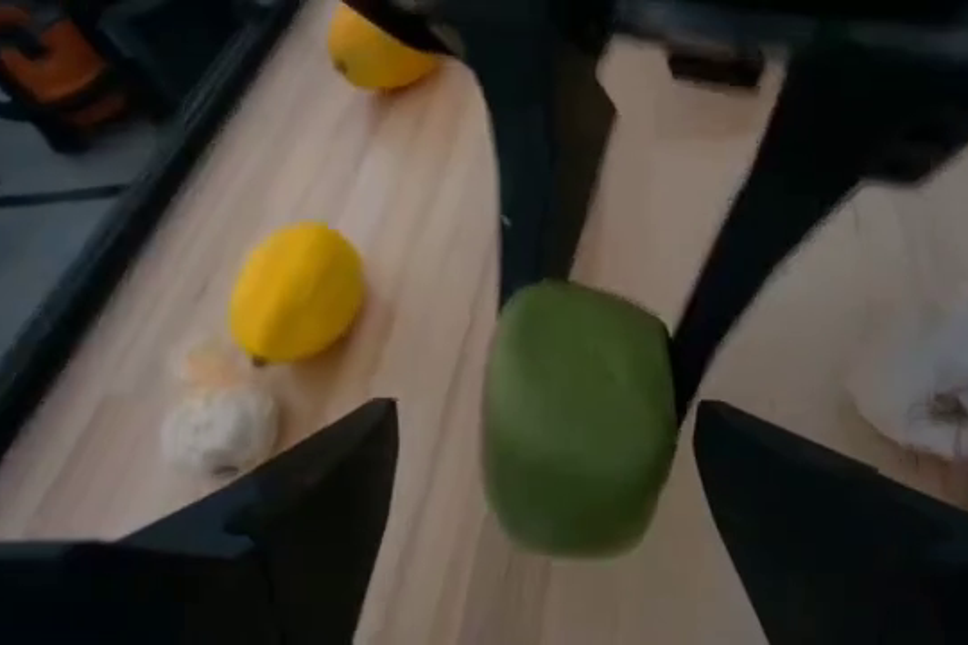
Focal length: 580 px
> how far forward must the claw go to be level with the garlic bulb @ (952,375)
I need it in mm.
35
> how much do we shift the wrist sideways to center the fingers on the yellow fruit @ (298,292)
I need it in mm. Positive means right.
-91
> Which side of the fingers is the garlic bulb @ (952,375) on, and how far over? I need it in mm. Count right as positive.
102
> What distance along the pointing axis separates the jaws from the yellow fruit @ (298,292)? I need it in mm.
121
